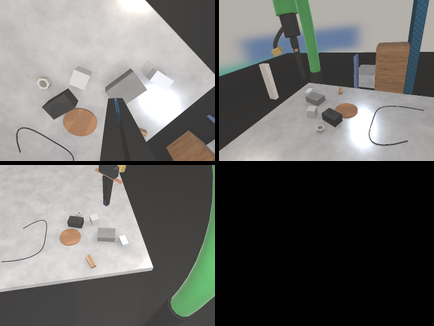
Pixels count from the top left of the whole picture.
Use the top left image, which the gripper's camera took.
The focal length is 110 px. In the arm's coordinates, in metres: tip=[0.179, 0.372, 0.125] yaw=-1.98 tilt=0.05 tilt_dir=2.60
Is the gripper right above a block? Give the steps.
Block: at (126, 86)
Spot straight below the gripper: (110, 72)
Gap right in the image ≈ 0.033 m
Gap up in the image ≈ -0.025 m
Image right, in the arm's axes = (cos(yaw), sin(yaw)) = (cos(-1.98), sin(-1.98)) = (-0.398, -0.917)
Image up, in the arm's axes = (-sin(yaw), cos(yaw)) = (0.917, -0.398)
Move = gap right × image right + gap up × image up = 0.033 × (-0.398, -0.917) + (-0.025) × (0.917, -0.398) = (-0.036, -0.020) m
Target = tip + move = (0.179, 0.372) + (-0.036, -0.020) = (0.143, 0.352) m
Length of the move = √((-0.036)² + (-0.020)²) = 0.041 m
Lined up (within 0.02 m)? 0.041 ≥ 0.02, so no
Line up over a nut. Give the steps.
Nut: at (42, 84)
Spot straight below the gripper: (110, 72)
Gap right in the image ≈ -0.161 m
Gap up in the image ≈ -0.029 m
Image right, in the arm's axes = (cos(yaw), sin(yaw)) = (cos(-1.98), sin(-1.98)) = (-0.398, -0.917)
Image up, in the arm's axes = (-sin(yaw), cos(yaw)) = (0.917, -0.398)
Move = gap right × image right + gap up × image up = -0.161 × (-0.398, -0.917) + (-0.029) × (0.917, -0.398) = (0.037, 0.159) m
Target = tip + move = (0.179, 0.372) + (0.037, 0.159) = (0.216, 0.531) m
Length of the move = √(0.037² + 0.159²) = 0.163 m
Lined up to begin with (within 0.02 m)? 0.163 ≥ 0.02, so no
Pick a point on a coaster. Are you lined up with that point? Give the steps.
Coaster: at (79, 122)
Spot straight below the gripper: (110, 72)
Gap right in the image ≈ -0.082 m
Gap up in the image ≈ -0.139 m
Image right, in the arm's axes = (cos(yaw), sin(yaw)) = (cos(-1.98), sin(-1.98)) = (-0.398, -0.917)
Image up, in the arm's axes = (-sin(yaw), cos(yaw)) = (0.917, -0.398)
Move = gap right × image right + gap up × image up = -0.082 × (-0.398, -0.917) + (-0.139) × (0.917, -0.398) = (-0.095, 0.131) m
Target = tip + move = (0.179, 0.372) + (-0.095, 0.131) = (0.084, 0.503) m
Length of the move = √((-0.095)² + 0.131²) = 0.162 m
Lined up (within 0.02 m)? 0.162 ≥ 0.02, so no
